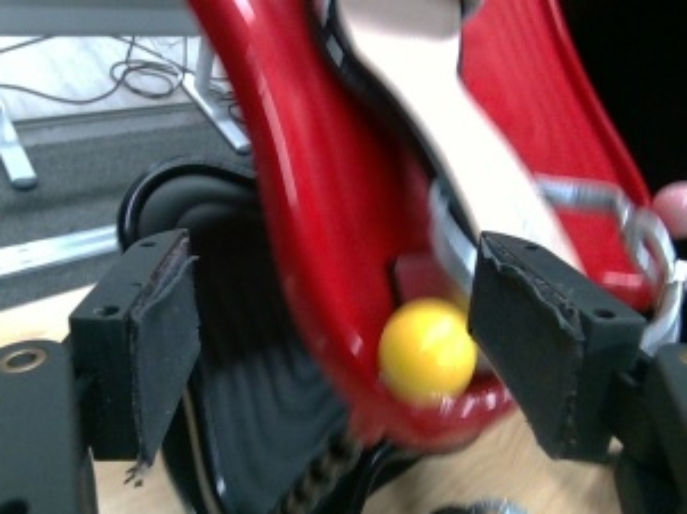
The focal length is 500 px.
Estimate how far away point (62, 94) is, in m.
1.80
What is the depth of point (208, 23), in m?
0.19
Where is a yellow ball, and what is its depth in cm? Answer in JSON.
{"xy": [425, 350], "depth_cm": 15.3}
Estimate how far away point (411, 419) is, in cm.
17.6
